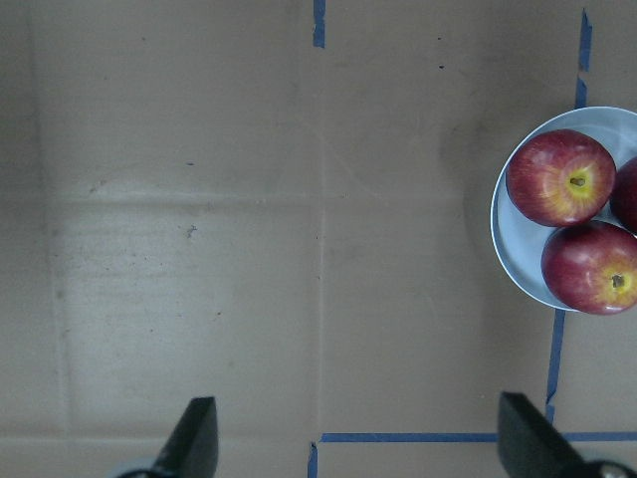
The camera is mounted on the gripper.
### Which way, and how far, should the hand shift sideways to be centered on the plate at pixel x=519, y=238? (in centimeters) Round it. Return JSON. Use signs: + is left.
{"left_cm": -17}

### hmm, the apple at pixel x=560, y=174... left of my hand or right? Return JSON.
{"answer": "right"}

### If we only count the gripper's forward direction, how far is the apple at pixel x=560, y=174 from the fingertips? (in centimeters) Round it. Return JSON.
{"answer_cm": 20}

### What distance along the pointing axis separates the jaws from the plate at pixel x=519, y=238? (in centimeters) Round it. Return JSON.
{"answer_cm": 26}

